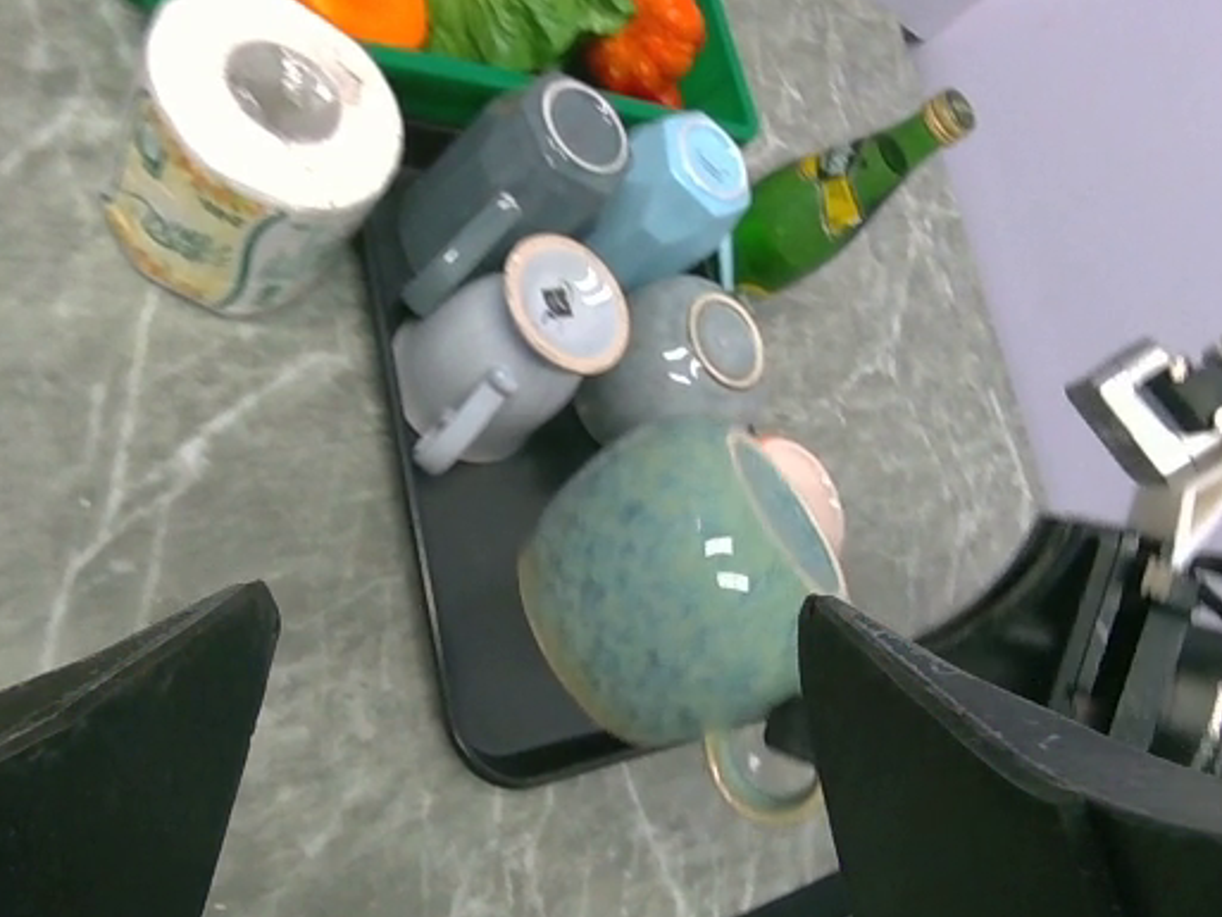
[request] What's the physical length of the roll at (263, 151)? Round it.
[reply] Approximately 13 centimetres.
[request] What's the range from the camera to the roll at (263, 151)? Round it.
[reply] Approximately 35 centimetres.
